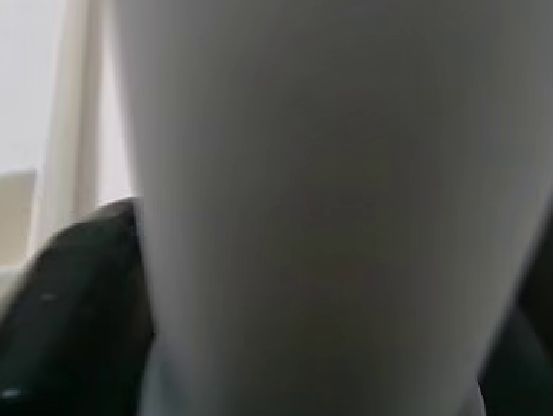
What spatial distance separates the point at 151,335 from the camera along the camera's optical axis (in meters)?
0.070

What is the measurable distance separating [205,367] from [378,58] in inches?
1.38

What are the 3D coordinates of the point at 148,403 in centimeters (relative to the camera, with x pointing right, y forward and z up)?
(-1.4, 7.1, -2.1)

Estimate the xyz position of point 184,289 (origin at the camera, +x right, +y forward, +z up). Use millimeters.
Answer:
(-10, 65, -8)

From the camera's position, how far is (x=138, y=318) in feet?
0.220

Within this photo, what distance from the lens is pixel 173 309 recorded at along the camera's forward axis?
0.067 meters

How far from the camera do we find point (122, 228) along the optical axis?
0.071 metres

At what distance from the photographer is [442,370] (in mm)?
64

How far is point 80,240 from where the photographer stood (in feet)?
0.226

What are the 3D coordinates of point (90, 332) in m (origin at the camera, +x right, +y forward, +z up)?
(-0.018, 0.061, -0.012)

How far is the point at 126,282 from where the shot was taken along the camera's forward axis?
67 millimetres

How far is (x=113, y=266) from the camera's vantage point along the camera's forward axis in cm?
6.7

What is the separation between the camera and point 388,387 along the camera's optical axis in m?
0.061
